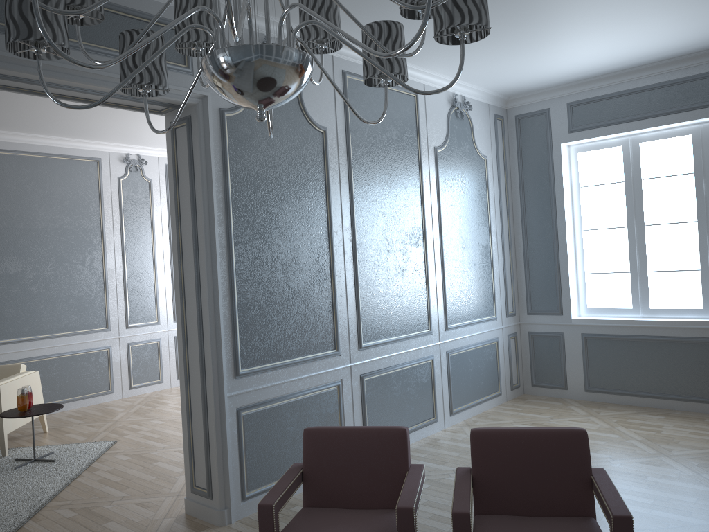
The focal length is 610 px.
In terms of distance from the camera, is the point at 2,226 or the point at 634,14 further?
the point at 2,226

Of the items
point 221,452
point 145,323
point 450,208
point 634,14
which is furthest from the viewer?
point 145,323

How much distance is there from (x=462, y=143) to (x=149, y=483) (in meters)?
3.47

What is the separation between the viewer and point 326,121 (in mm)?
3895

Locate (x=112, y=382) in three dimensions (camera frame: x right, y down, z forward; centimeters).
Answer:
(-257, 134, 651)

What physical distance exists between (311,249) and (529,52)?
2.18 meters

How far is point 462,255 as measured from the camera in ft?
16.5

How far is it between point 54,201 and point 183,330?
3656mm

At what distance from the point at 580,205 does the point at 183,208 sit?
12.0ft

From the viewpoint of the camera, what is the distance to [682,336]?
4.81 m

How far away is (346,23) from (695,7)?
2.13 metres

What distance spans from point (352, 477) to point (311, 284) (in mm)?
1432

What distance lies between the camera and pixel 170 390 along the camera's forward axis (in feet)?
22.7

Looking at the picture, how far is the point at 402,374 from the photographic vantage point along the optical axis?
14.3ft

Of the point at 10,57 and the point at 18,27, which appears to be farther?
the point at 10,57

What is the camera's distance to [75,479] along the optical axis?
404 cm

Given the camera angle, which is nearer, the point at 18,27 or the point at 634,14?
the point at 18,27

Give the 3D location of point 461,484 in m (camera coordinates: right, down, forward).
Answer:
(0.40, 0.86, 2.30)

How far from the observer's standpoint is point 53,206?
6.16m

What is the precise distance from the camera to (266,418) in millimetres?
3407

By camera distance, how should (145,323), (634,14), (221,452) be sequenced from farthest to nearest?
(145,323) → (634,14) → (221,452)

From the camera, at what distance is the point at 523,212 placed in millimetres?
5651

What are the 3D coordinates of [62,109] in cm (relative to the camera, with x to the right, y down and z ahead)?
(-246, -123, 517)
